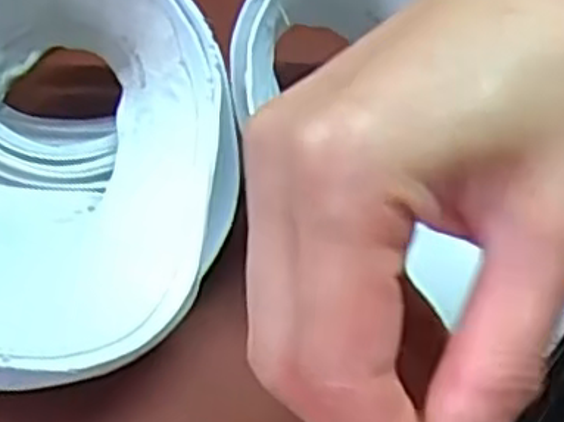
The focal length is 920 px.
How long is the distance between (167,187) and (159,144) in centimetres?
2.3

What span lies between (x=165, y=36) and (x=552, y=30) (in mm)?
194

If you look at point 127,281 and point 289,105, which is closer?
point 289,105

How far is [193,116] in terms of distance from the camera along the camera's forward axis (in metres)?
0.321

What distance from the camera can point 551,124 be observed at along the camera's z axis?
0.169 m

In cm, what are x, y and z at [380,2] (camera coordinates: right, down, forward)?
(4.2, -8.9, 39.0)

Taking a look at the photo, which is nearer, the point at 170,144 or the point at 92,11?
the point at 170,144

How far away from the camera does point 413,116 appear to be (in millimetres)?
165

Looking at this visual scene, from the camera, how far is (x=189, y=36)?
0.330 m

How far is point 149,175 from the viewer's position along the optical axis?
0.323 metres

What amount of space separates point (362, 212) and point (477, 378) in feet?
0.136

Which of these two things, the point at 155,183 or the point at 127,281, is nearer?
the point at 127,281

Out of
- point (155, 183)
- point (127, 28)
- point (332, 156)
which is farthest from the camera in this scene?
point (127, 28)

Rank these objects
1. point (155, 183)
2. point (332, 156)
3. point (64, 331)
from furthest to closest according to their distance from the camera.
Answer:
point (155, 183), point (64, 331), point (332, 156)

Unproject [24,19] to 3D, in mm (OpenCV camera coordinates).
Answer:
(-101, -75, 355)

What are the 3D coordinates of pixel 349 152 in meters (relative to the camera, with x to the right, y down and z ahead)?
(0.012, -0.010, 0.163)

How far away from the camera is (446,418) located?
180 millimetres

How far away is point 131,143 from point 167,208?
47mm

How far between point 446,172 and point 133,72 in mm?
220

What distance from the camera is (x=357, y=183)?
0.162 meters

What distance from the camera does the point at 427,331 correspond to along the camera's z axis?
0.709 feet

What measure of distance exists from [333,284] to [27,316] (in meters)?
0.130

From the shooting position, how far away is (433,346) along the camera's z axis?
0.710 feet
